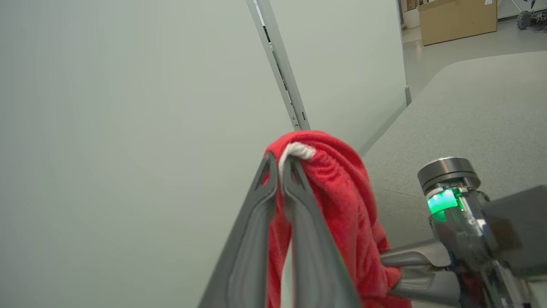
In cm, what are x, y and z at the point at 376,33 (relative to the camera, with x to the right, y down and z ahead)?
(47.6, -52.9, 96.3)

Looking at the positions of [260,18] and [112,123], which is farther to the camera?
[260,18]

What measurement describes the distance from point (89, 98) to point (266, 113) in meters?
0.432

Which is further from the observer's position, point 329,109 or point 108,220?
point 329,109

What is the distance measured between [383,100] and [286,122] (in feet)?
2.219

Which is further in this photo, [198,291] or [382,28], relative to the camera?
[382,28]

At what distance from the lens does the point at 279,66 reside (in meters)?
0.668

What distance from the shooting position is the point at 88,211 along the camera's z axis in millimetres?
423

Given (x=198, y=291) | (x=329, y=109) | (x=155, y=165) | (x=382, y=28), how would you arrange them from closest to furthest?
(x=155, y=165) < (x=198, y=291) < (x=329, y=109) < (x=382, y=28)

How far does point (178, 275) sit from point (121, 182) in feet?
1.018

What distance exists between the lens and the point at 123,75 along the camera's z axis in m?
0.419

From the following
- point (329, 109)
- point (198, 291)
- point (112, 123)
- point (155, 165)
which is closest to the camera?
point (112, 123)

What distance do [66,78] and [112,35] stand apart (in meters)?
0.116

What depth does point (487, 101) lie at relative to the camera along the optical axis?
65.5 cm

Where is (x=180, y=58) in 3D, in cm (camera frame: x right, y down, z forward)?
(-22.0, -20.4, 48.1)

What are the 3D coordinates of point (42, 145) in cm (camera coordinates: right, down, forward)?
(-42.5, -0.1, 35.8)

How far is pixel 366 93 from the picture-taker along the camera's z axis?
98.5 centimetres

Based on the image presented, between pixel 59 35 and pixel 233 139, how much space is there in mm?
416

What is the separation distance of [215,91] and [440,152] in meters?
0.634

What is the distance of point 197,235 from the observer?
1.916 feet

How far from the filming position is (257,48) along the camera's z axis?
0.609 meters

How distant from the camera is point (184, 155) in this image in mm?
531

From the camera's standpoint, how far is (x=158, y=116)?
47.5 cm
